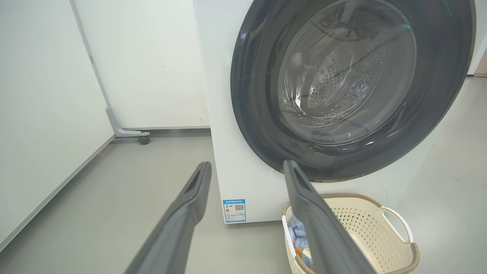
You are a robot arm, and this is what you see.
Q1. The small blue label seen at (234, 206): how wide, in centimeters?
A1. 6.7

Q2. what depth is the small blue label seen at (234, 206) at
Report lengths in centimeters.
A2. 57.3

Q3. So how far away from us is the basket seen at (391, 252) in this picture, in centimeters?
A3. 46.9

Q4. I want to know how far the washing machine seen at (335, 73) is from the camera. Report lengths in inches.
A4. 16.7

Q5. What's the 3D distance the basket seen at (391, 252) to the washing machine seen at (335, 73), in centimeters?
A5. 47.8

